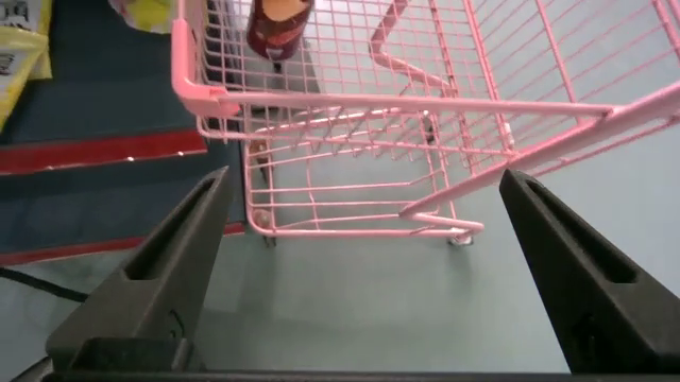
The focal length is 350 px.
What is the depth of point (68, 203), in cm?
82.3
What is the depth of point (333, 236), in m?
0.886
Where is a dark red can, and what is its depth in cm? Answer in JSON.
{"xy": [279, 44], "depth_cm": 41.2}
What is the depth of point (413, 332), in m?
0.991
